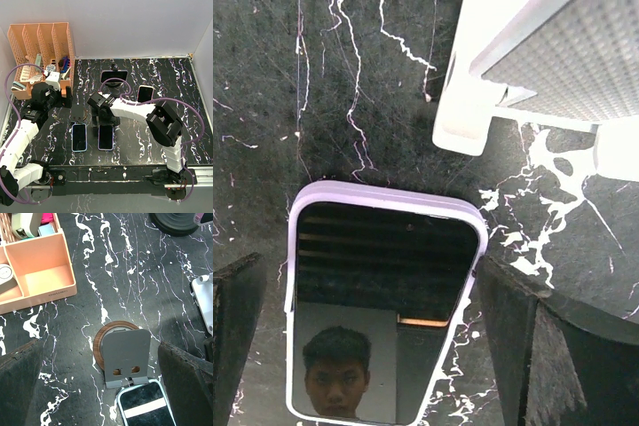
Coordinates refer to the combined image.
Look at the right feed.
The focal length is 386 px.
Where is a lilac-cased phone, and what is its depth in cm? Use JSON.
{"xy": [381, 302], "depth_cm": 16.6}
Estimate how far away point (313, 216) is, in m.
0.14
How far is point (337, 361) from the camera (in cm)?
19.0
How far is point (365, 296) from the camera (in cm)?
16.5
